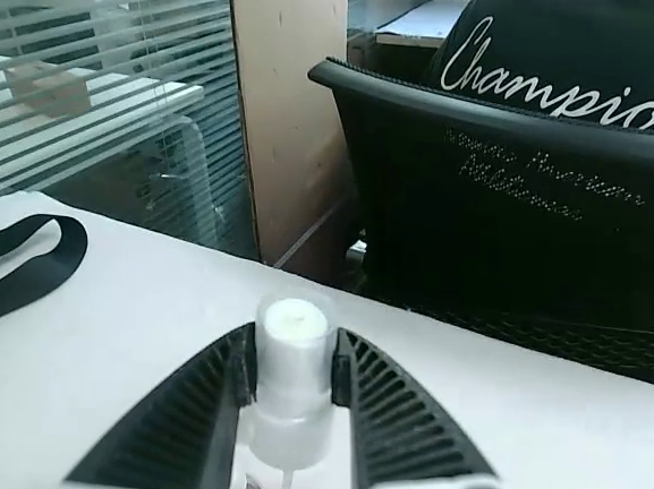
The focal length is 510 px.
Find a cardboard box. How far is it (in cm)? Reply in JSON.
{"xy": [62, 95], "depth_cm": 86.1}
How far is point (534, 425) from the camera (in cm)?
40.5
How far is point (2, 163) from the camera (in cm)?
80.8
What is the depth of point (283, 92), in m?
1.330
